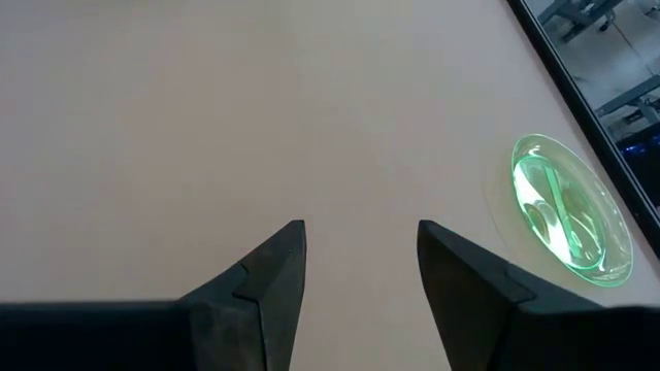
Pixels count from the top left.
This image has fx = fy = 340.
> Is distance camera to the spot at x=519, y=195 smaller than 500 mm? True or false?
True.
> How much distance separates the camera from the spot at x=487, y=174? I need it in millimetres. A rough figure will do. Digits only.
306
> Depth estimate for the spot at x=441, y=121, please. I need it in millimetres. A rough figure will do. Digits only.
311
